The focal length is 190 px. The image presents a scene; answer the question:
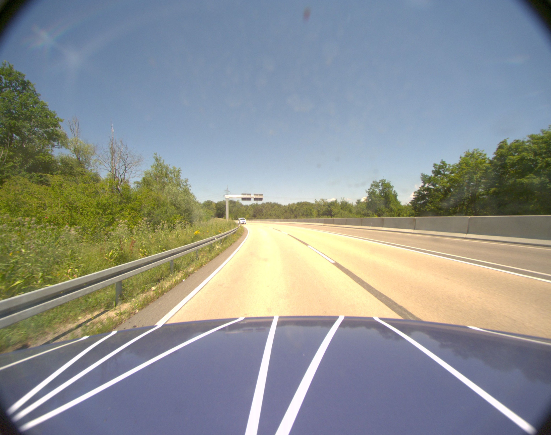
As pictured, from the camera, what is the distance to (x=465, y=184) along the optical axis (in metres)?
20.5

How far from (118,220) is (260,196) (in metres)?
39.4

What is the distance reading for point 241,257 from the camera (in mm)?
8591

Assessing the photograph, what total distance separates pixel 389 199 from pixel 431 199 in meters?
10.5

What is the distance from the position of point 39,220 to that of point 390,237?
2011cm

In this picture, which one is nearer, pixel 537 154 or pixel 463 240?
pixel 463 240

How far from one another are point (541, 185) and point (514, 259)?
1121 cm

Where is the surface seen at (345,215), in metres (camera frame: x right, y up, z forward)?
(12.23, 0.76, 34.50)

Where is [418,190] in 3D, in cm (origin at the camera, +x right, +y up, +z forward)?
(1863, 388, 2543)

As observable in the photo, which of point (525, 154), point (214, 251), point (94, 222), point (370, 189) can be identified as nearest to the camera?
point (214, 251)

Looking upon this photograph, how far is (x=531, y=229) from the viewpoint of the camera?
7619mm

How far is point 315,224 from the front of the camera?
3397 centimetres

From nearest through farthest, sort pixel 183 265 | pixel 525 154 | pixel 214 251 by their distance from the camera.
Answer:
pixel 183 265, pixel 214 251, pixel 525 154

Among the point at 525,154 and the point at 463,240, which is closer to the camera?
the point at 463,240

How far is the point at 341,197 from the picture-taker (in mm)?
45712

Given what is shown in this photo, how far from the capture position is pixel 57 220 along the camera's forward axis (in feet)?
35.6

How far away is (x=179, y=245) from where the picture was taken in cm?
1022

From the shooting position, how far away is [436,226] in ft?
39.1

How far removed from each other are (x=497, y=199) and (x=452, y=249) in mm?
14576

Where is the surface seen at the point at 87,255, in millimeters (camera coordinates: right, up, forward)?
(-5835, -1100, 5963)

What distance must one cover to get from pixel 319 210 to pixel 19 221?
49272 mm

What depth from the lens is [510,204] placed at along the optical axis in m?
14.0
